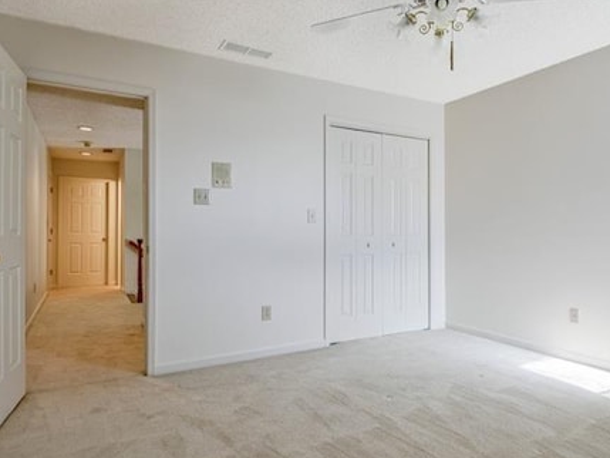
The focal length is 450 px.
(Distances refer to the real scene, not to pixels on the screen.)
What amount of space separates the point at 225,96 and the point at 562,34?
2.50 metres

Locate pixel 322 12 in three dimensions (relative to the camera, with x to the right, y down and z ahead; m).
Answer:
(0.11, -1.33, 2.70)

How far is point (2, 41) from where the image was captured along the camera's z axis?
2.91 metres

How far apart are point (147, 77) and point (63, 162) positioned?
20.4 ft

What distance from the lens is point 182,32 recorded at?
307 cm

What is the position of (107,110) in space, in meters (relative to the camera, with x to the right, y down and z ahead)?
(-1.98, -1.21, 4.67)

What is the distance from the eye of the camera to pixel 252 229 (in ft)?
12.1

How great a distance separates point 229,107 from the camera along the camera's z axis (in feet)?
11.8

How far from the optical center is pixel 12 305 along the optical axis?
9.02 ft

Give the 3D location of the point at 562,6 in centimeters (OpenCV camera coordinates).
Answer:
(154, -133, 253)

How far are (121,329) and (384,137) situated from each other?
11.0ft

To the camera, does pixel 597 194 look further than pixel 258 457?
Yes

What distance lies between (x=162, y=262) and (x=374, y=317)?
2.05m

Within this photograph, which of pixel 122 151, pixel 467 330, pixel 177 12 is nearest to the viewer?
pixel 177 12

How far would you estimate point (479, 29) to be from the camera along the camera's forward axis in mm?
2091

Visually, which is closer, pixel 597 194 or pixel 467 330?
pixel 597 194

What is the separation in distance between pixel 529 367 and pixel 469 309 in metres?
1.17

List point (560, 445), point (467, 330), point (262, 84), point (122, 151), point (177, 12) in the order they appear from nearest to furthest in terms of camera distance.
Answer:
point (560, 445) → point (177, 12) → point (262, 84) → point (467, 330) → point (122, 151)

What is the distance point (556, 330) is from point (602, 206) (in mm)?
1070

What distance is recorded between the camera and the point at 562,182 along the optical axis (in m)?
3.50

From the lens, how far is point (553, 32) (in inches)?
113

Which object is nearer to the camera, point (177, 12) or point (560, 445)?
point (560, 445)

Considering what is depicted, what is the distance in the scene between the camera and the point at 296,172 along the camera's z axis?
389 centimetres
